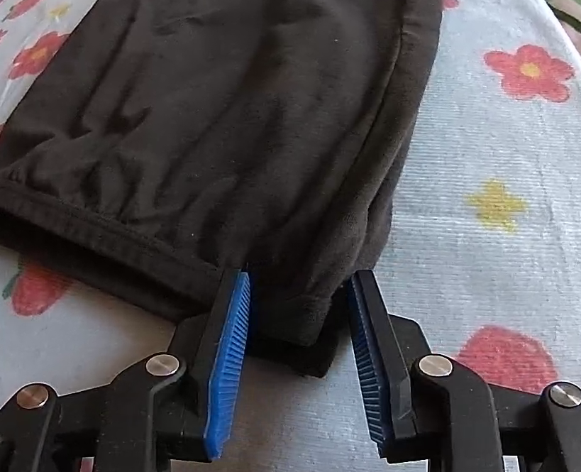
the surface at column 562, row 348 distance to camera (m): 0.11
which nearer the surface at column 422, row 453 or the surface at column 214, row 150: surface at column 422, row 453
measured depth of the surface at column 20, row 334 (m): 0.14
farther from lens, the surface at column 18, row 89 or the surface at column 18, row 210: surface at column 18, row 89
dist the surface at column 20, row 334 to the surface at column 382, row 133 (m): 0.15
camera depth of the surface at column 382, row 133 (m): 0.15
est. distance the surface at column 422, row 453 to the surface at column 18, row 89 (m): 0.28
